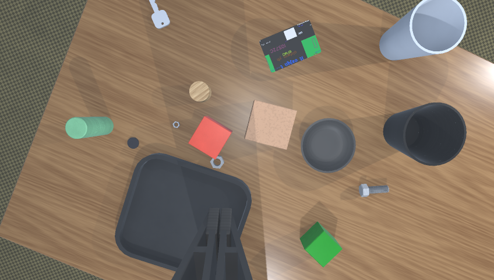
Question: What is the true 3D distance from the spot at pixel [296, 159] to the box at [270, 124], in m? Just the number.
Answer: 0.086

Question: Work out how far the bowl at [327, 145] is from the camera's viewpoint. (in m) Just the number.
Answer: 0.477

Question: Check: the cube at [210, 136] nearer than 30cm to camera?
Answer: nope

